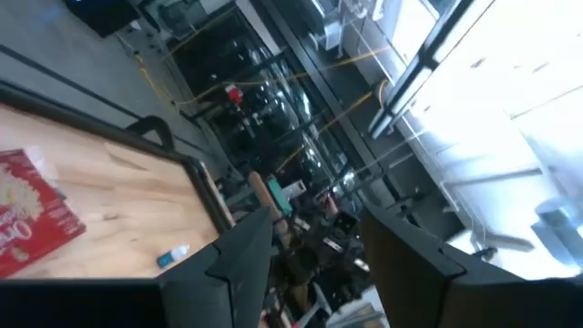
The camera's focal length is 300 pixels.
Q1. Left of the end effector or right of it, where's the red popcorn packet?
A: left
B: right
A1. A: left

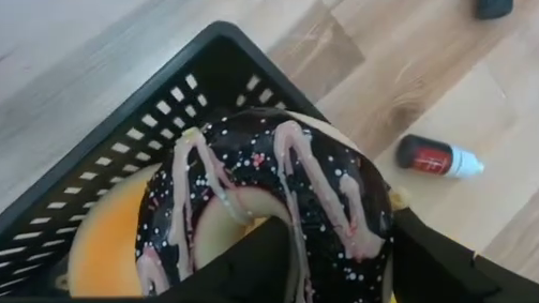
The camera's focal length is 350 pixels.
Q2. Left of the end effector or right of it, where's the black slotted basket near (221, 77)?
A: left
B: right
A2. A: left

